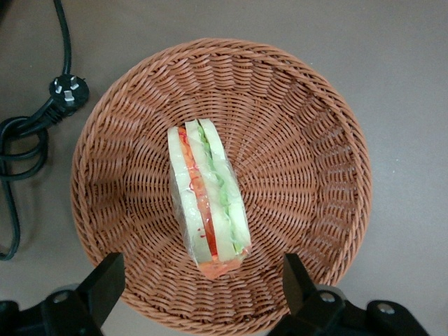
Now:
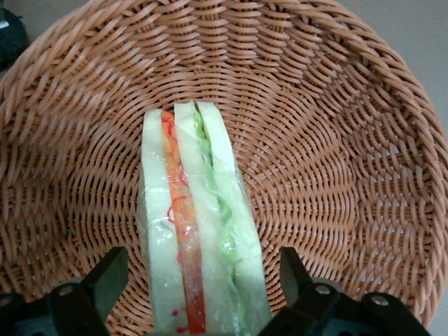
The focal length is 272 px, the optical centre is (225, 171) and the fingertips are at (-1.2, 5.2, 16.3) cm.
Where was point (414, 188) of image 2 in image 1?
[345, 159]
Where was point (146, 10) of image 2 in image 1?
[161, 69]
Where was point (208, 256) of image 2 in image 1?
[213, 203]
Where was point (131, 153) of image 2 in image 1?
[161, 156]
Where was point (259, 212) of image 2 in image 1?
[247, 186]
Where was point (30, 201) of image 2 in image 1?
[105, 192]
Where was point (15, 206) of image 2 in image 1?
[98, 195]
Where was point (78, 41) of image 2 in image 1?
[124, 94]
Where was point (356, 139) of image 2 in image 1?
[309, 130]
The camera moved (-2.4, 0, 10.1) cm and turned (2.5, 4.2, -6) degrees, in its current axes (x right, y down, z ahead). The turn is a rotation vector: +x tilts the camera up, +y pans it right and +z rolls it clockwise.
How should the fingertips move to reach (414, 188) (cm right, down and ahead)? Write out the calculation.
Same point in image 1: (345, 159)
Lens distortion: small
Corrected for the turn = (345, 159) rotated by (-2.5, -4.2, 6) degrees = (322, 182)
Disparity in x = 322 − 414 = -92 px
Pixels from centre = 322 − 225 = 97 px
Depth = (focal length × move right − pixels from centre × move ahead) / disparity = (272 × (-2.4) − 97 × 10.1) / (-92) = (-652.8 − 979.7) / (-92) = -1632.5 / (-92) = 17.7 cm
Right of the camera = (x − centre x) × depth / focal length = (414 − 225) × 17.7 / 272 = 12.3 cm
Down from the camera = (y − centre y) × depth / focal length = (188 − 171) × 17.7 / 272 = 1.1 cm
From the fingertips = (right, down, depth) − fingertips = (12.3, 1.1, 17.7) − (-1.2, 5.2, 16.3) = (13.5, -4.1, 1.4) cm
If I closed now, would that point be between the fingertips? no
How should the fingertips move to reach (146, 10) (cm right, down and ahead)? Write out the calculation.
Same point in image 1: (161, 69)
Lens distortion: small
Corrected for the turn = (161, 69) rotated by (-2.5, -4.2, 6) degrees = (151, 73)
Disparity in y = 73 − 10 = 63 px
Pixels from centre = 73 − 171 = -98 px
Depth = (focal length × move down − pixels from centre × move ahead) / disparity = (272 × 0 − (-98) × 10.1) / 63 = (0 − (-989.8)) / 63 = 989.8 / 63 = 15.7 cm
Right of the camera = (x − centre x) × depth / focal length = (146 − 225) × 15.7 / 272 = -4.6 cm
Down from the camera = (y − centre y) × depth / focal length = (10 − 171) × 15.7 / 272 = -9.3 cm
From the fingertips = (right, down, depth) − fingertips = (-4.6, -9.3, 15.7) − (-1.2, 5.2, 16.3) = (-3.4, -14.5, -0.6) cm
If I closed now, would that point be between the fingertips? no
